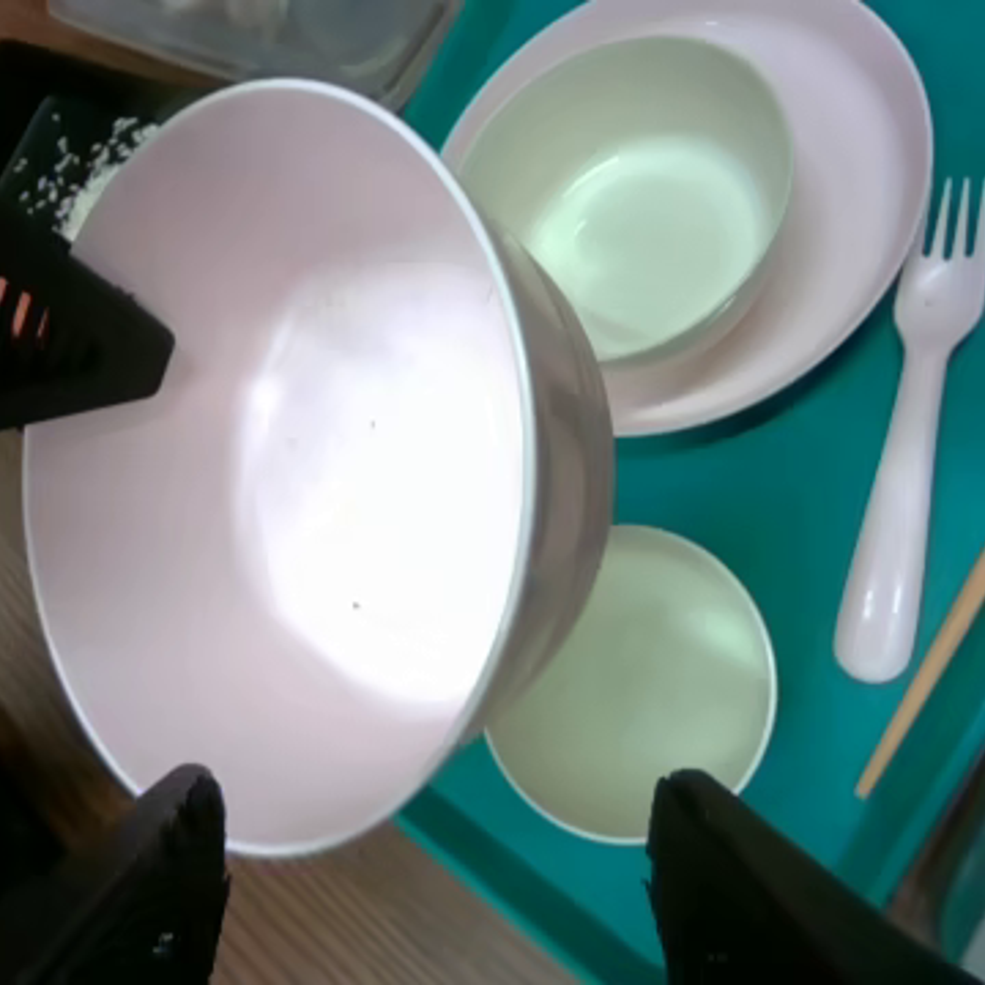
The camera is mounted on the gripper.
Q: Would the part of the plate at (830, 56) be in the half of this photo touching the neighbouring image if the neighbour went on the left?
A: No.
Q: Which side edge, right or left, would the plate at (830, 56) leave the frame through if it took the shortest horizontal path out?
A: Right.
